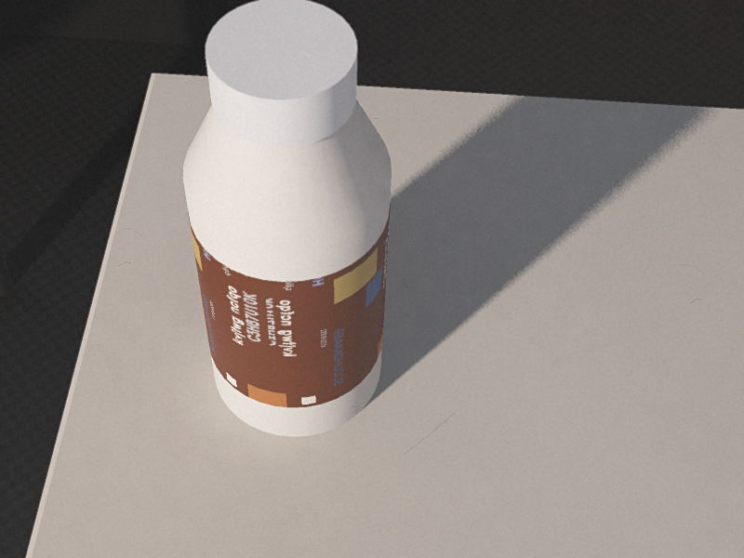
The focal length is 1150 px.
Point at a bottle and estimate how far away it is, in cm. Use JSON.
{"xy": [289, 219], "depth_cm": 23.9}
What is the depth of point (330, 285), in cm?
25.6
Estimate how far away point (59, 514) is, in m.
0.290
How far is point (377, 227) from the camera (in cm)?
25.4
